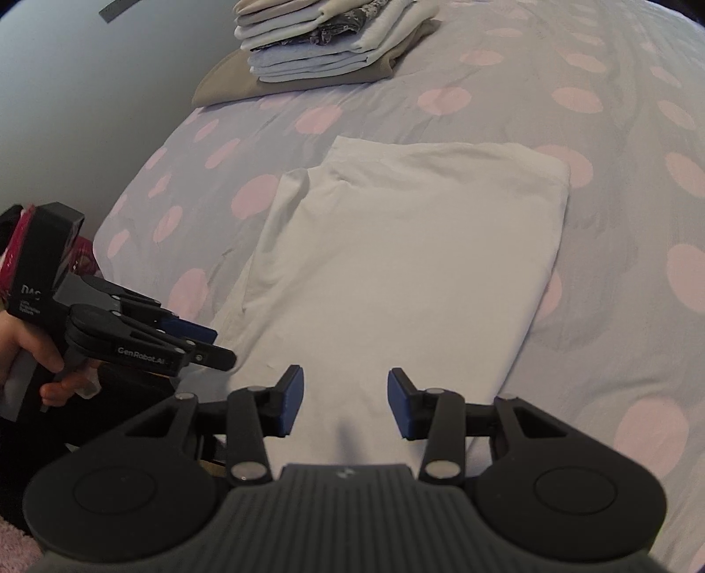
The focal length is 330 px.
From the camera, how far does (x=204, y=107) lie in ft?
2.202

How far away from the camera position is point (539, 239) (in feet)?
0.764

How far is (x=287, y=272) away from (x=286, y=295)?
2.5cm

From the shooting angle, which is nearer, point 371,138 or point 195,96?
point 371,138

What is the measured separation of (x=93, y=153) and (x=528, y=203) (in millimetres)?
1612

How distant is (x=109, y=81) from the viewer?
3.011 feet

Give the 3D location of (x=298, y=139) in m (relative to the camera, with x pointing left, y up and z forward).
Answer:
(0.069, 0.218, 0.414)

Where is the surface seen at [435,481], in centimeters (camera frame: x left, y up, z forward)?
(-1.6, -3.4, 5.3)

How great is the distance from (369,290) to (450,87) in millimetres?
313

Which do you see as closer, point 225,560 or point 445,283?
point 225,560

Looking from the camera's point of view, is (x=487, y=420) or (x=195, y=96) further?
(x=195, y=96)

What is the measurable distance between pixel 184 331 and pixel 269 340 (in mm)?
76

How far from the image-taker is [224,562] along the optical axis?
0.032 metres

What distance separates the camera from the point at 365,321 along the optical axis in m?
0.264

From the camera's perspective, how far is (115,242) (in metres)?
0.541

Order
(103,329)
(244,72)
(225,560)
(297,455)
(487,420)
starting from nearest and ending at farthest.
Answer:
(225,560)
(487,420)
(103,329)
(297,455)
(244,72)

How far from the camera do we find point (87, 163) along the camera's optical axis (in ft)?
3.400

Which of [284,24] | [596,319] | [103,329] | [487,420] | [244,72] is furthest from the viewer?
[244,72]

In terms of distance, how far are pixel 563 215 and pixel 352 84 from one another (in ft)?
1.240

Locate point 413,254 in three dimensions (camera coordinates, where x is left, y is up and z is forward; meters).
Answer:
(-0.053, 0.037, 0.272)

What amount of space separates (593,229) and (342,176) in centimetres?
25.8

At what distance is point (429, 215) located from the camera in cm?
28.1

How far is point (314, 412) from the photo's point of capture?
0.250 meters
